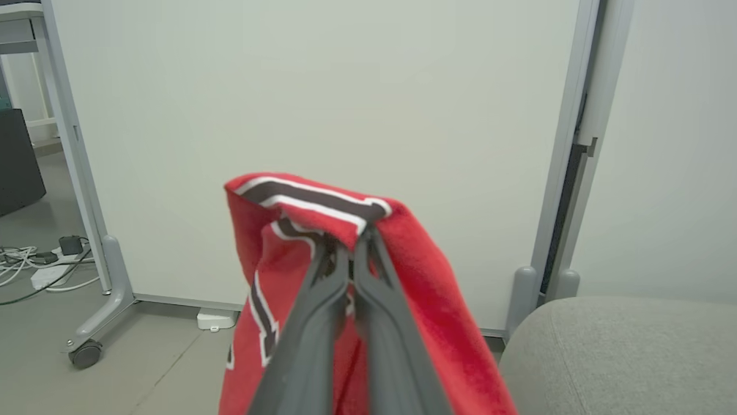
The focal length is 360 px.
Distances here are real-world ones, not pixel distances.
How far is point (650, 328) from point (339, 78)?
562mm

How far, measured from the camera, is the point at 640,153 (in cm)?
61.3

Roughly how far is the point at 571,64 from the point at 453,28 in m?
0.197

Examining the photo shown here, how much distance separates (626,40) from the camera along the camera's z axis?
1.824 feet

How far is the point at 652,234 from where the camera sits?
0.661m

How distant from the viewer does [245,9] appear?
61.0cm

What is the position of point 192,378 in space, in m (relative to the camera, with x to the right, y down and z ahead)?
(-0.376, 0.365, 0.733)

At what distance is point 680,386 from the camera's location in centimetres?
30.4

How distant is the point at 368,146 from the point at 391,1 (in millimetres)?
240

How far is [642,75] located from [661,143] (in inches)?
4.73

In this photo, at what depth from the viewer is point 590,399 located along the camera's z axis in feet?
1.042

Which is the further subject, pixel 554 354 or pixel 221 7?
pixel 221 7

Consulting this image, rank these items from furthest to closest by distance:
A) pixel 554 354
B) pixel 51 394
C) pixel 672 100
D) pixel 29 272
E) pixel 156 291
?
pixel 29 272 → pixel 156 291 → pixel 51 394 → pixel 672 100 → pixel 554 354

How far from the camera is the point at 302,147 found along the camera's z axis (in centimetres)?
68.9

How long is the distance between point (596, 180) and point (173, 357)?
94.4cm

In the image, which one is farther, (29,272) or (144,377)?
(29,272)

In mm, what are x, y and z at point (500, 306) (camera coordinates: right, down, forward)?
(278, 211, 763)

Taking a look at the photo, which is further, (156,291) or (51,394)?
(156,291)

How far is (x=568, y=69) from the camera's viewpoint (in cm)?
58.4

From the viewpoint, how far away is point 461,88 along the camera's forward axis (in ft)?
2.021

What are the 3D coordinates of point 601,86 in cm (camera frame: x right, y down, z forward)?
(37.6, -19.5, 58.8)

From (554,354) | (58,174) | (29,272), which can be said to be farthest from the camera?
(58,174)

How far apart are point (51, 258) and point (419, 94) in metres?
1.316
